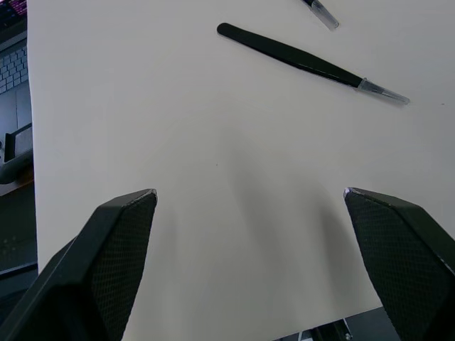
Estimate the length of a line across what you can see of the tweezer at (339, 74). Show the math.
Physical size ~ 12.3 cm
Edges: (218, 26), (408, 102)
Size in the image = sqrt((408 - 218)**2 + (102 - 26)**2) = 205 px
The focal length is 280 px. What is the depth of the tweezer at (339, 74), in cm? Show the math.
Distance = focal length * physical size / size in the image = 280 * 12.3 / 205 = 16.8 cm
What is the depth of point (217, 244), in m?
0.133
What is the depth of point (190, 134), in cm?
16.1
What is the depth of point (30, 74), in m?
0.223
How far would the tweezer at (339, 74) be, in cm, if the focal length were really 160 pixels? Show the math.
Distance = focal length * physical size / size in the image = 160 * 12.3 / 205 = 9.6 cm
